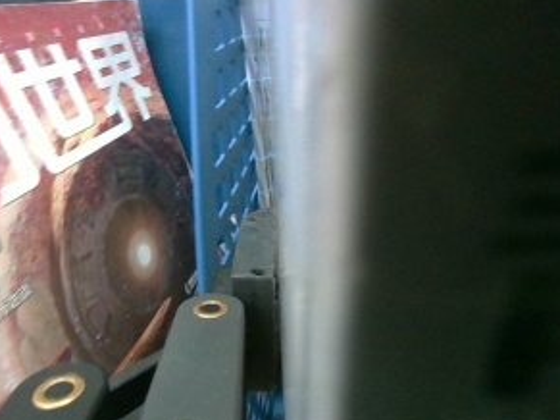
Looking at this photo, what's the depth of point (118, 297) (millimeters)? Looks like 165 millimeters.
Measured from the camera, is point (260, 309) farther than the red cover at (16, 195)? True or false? false
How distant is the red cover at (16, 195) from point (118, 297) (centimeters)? They're about 5.7 centimeters apart.
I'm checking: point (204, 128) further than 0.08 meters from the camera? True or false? true
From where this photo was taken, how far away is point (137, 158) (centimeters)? About 19.0 centimeters.
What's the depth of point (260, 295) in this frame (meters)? 0.083 meters, roughly.
